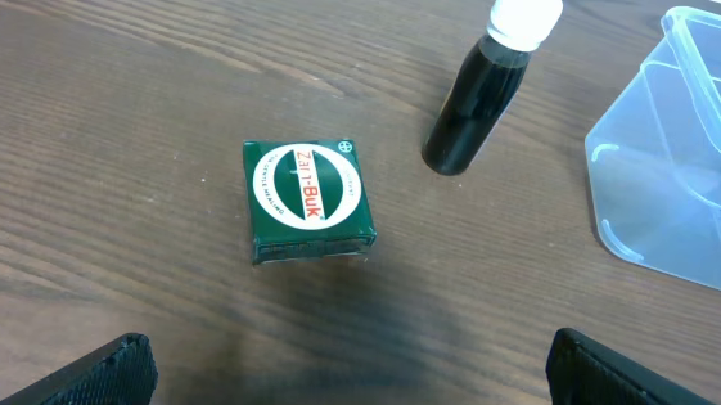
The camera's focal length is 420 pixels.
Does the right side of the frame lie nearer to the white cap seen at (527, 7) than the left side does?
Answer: Yes
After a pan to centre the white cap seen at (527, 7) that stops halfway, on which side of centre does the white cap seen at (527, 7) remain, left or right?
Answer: Right
